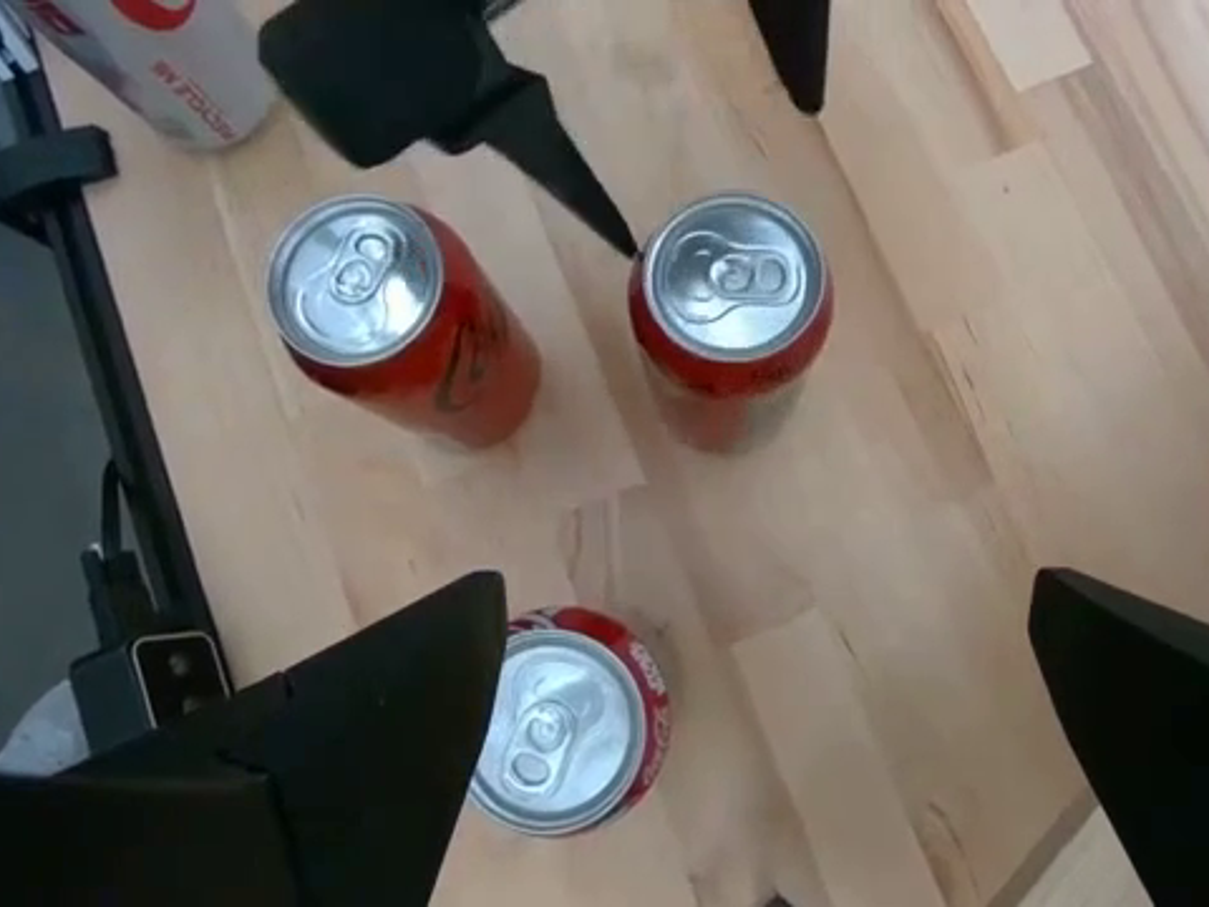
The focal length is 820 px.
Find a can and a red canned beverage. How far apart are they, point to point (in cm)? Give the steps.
Can: pixel (401, 331), depth ≈ 24.2 cm
Red canned beverage: pixel (583, 721), depth ≈ 22.2 cm
Difference across the image ≈ 12.3 cm
Depth difference = 24.2 - 22.2 = 2.0 cm
Distance = √(difference across the image² + depth difference²) = √(12.3² + 2.0²) = 12.5 cm
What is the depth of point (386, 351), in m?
0.241
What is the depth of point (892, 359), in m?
0.364
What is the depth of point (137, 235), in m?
0.380
